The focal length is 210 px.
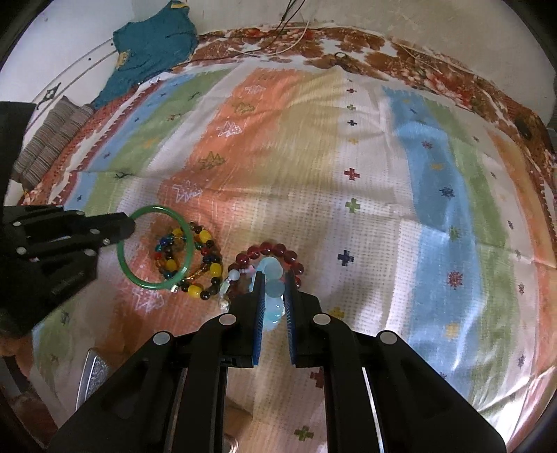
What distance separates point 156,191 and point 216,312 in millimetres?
173

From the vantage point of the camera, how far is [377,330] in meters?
0.166

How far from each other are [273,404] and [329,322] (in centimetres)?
14.2

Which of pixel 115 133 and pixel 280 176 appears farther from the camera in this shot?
pixel 115 133

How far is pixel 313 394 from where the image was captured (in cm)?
14.0

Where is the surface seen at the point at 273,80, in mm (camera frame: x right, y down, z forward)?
(-10, -320, 384)

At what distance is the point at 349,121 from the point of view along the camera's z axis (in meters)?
0.301

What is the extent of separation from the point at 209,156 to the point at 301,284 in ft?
0.710

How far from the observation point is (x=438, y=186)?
0.233m

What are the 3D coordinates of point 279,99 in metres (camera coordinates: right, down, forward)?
(0.001, -0.236, 0.344)

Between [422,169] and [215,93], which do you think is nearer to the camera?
[422,169]

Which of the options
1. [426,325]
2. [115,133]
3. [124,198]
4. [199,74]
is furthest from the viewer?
[199,74]

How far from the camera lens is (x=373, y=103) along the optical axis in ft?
1.087

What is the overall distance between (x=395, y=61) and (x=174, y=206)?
2.360ft

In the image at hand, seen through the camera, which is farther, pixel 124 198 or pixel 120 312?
pixel 124 198

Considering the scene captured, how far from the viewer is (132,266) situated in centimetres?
20.4

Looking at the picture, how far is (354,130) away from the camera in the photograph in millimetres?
291

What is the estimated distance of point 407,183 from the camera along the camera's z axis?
0.239 meters

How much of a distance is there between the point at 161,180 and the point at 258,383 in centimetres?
26.1

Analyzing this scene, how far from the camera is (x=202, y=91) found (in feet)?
1.272

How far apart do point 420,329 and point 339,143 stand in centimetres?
25.5

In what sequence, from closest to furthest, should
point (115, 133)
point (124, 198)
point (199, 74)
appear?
point (124, 198) → point (115, 133) → point (199, 74)

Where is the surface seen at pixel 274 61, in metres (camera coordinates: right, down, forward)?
(-0.011, -0.452, 0.451)
